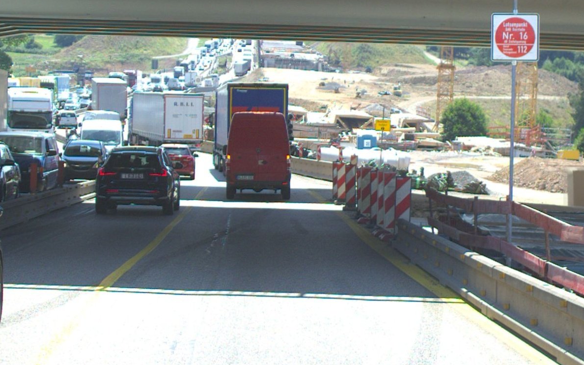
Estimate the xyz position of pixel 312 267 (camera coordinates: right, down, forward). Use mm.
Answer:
(287, 1181, 23457)

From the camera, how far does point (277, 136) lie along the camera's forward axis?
163 ft

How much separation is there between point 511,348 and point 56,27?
170 ft

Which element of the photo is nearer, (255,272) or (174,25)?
(255,272)

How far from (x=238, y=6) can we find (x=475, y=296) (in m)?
36.8

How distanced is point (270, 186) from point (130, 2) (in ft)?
31.8

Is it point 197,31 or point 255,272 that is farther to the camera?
point 197,31

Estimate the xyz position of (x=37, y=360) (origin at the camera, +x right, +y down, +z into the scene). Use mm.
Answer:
(-1909, 1330, 12602)

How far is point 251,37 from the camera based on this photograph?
6458cm

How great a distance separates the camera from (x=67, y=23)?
60144mm

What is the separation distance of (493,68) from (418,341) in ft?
24.4

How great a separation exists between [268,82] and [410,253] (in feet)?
145

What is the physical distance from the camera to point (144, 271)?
22.3m

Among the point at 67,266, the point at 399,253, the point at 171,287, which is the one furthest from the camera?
the point at 399,253

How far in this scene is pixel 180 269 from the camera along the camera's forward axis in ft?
73.8

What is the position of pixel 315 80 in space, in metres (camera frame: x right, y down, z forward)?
(0.99, -4.24, 70.45)

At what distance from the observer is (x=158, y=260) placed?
2431cm

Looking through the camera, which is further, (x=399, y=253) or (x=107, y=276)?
(x=399, y=253)

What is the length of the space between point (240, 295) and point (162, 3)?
124ft

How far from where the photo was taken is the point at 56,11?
56.3 m

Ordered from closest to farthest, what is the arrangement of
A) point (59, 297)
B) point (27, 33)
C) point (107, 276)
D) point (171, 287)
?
point (59, 297) → point (171, 287) → point (107, 276) → point (27, 33)

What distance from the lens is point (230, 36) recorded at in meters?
64.7

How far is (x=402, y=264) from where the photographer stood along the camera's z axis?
79.9ft
